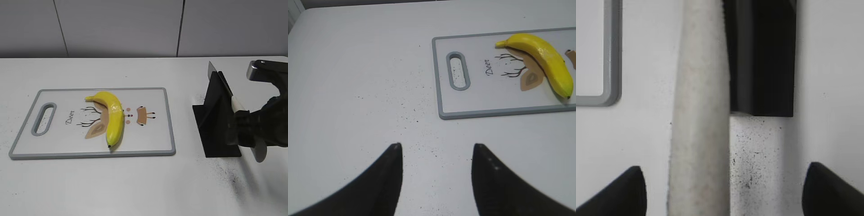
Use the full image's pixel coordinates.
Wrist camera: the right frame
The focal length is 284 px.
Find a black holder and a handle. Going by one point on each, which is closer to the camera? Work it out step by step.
Black holder: pixel (762, 58), depth: about 21.3 cm
Handle: pixel (699, 144), depth: about 8.1 cm
Comparison: 8.1 < 21.3
Closer: handle
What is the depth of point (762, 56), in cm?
21.3
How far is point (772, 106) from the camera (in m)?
0.216
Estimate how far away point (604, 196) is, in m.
0.091
